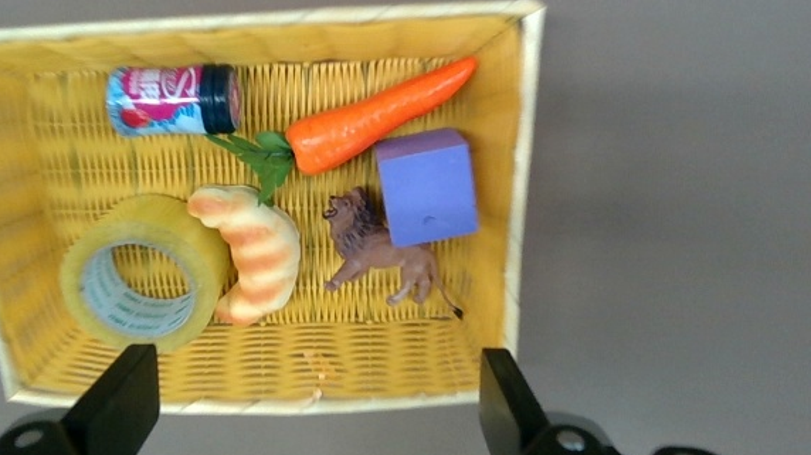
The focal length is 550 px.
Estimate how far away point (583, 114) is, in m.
0.407
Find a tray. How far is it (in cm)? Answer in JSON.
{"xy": [260, 21], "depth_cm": 32.2}
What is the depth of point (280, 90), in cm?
39.9
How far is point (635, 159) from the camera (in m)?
0.419
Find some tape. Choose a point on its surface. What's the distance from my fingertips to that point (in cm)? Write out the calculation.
Where the fingertips would meet: at (324, 360), depth ≈ 16.4 cm
Tape: at (142, 291), depth ≈ 45.0 cm
Ahead = object depth − fingertip depth = 45.0 − 16.4 = 28.6 cm
Right of the fingertips ≈ -16.9 cm
Down from the fingertips ≈ 4.8 cm
Distance = √(ahead² + right² + down²) = √(28.6² + (-16.9)² + 4.8²) = 33.6 cm
